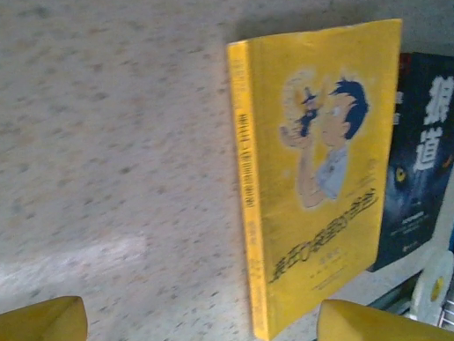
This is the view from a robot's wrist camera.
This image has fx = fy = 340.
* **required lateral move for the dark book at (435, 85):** right
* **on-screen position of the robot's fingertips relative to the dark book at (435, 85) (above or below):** below
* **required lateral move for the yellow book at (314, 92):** right
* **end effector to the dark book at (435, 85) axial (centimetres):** 26.6
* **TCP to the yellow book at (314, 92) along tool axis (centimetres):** 15.3
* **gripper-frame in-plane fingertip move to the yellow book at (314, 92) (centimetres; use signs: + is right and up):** [7.0, 3.0]
